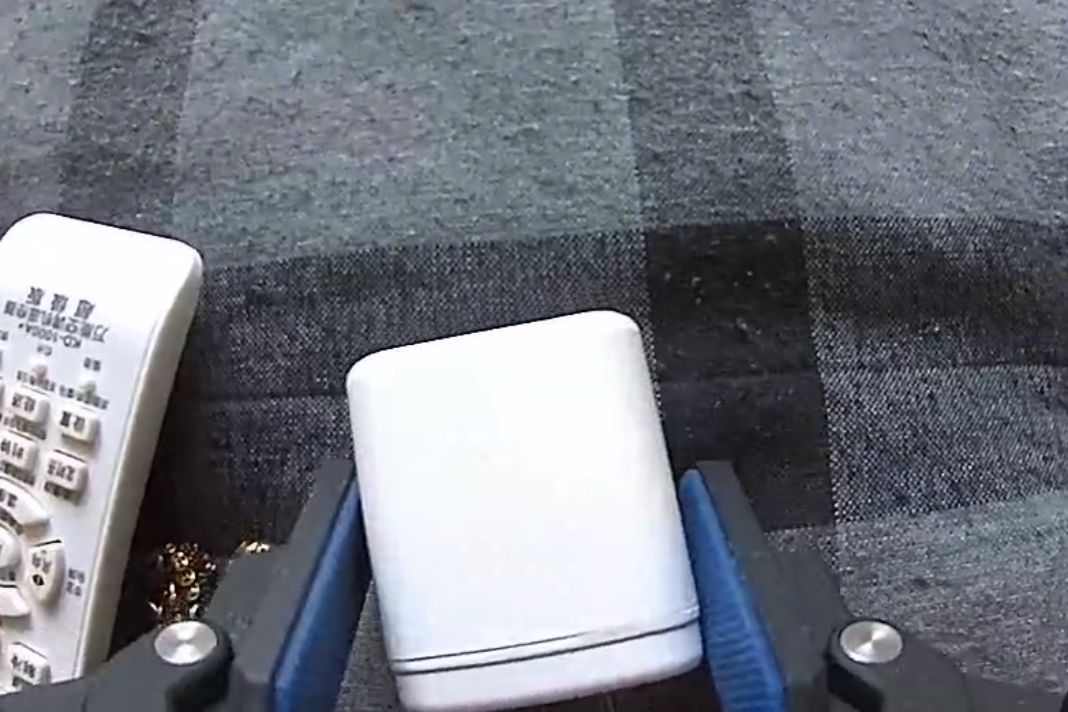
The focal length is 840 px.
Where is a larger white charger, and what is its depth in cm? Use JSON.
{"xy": [512, 454], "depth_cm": 10.4}
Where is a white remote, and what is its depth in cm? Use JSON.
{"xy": [79, 313], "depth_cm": 13.1}
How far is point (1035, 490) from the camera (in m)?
0.12
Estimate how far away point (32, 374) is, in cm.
12.9
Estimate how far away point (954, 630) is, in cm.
11.7
